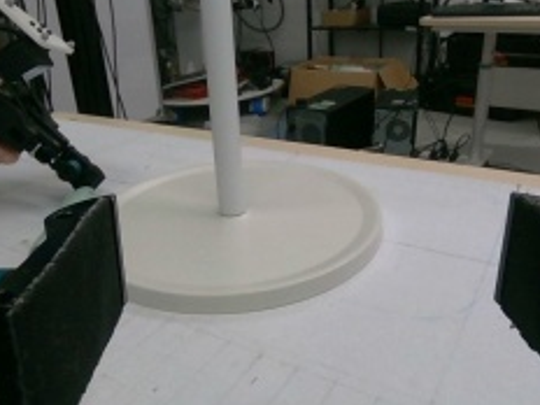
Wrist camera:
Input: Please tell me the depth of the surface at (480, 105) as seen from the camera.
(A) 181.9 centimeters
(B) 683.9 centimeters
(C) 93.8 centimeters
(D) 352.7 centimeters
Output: A
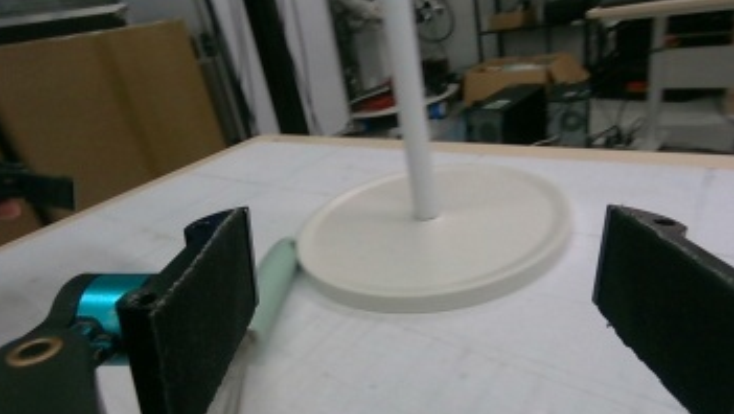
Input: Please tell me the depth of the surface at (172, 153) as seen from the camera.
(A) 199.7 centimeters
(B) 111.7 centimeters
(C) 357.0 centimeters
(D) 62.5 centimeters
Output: A
